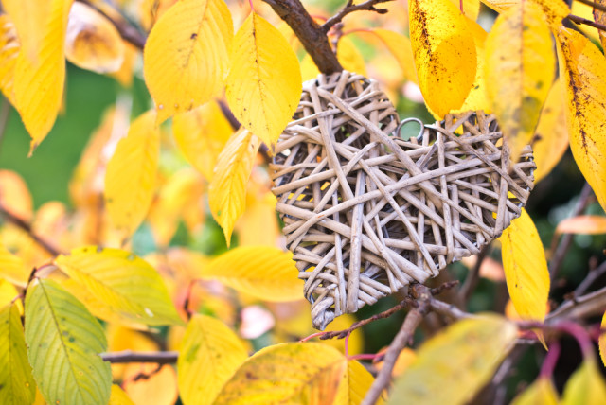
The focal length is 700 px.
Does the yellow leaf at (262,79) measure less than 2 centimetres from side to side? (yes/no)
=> No
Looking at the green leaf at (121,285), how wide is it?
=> That'd be about 4.3 centimetres.
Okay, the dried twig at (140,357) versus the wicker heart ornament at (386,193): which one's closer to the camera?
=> It's the wicker heart ornament.
